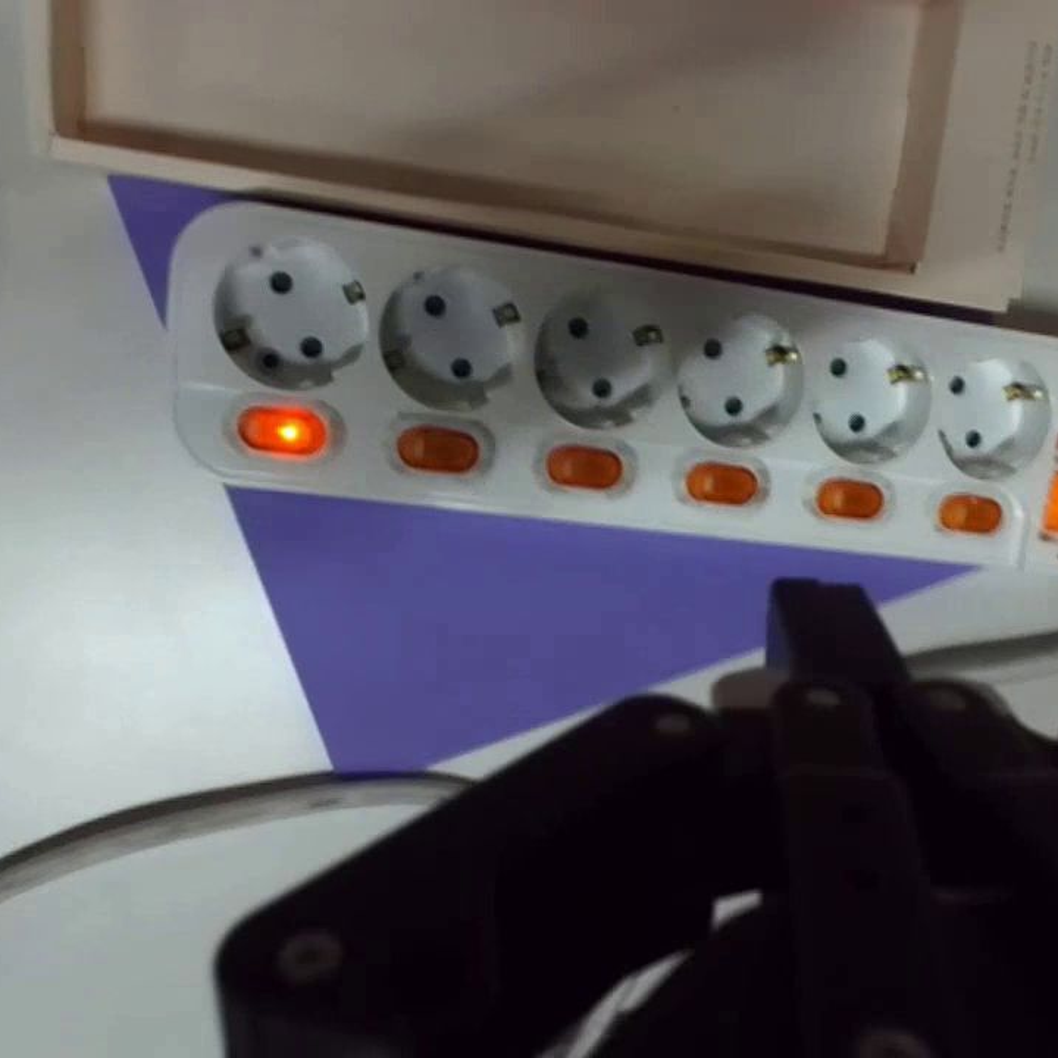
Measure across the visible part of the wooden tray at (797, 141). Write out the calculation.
True size: about 27.8 cm
Edge pixels: (53, 155), (1035, 155)
Size in pixels = 1035 - 53 = 982 px
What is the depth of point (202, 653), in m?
0.336
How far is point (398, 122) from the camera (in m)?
0.313
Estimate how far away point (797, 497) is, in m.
0.330
